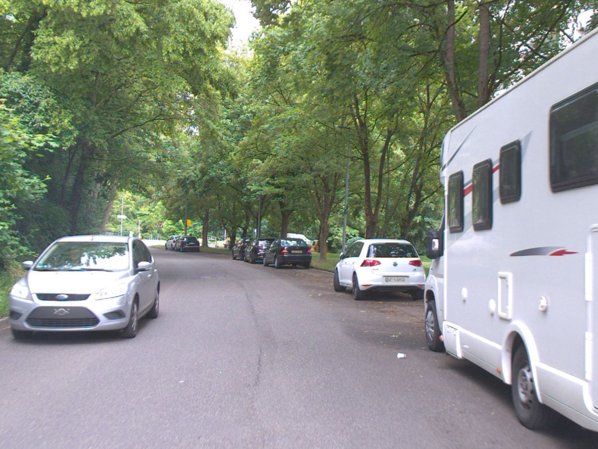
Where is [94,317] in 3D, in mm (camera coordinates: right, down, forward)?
(-3017, 1312, 10824)

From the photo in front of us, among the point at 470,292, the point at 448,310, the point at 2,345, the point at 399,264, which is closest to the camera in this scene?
the point at 470,292

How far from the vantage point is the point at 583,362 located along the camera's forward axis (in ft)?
15.7

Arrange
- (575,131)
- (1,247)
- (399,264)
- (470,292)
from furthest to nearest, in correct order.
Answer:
(399,264)
(1,247)
(470,292)
(575,131)

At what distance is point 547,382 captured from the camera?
217 inches

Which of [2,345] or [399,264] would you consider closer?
[2,345]

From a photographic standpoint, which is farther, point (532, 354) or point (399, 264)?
point (399, 264)

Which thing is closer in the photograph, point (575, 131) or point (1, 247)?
point (575, 131)

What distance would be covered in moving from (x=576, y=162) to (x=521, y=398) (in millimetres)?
2085

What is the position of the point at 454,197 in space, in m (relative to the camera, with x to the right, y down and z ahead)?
(1.80, -0.31, 8.38)

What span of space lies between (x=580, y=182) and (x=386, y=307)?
11.4 metres

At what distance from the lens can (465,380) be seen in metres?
7.66

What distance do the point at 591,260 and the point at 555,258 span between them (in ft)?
2.02

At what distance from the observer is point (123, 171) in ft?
123

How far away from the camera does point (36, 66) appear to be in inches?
782

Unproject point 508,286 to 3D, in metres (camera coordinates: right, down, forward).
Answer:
(1.87, 0.52, 6.41)

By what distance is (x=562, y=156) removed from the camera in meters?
5.26

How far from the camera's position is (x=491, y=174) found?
22.6ft

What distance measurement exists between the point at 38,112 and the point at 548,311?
15.4 metres

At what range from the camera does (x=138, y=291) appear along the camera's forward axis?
11.2m

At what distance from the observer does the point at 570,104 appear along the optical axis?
5.10m

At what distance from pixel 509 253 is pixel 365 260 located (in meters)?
11.4

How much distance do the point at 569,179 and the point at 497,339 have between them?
79.8 inches
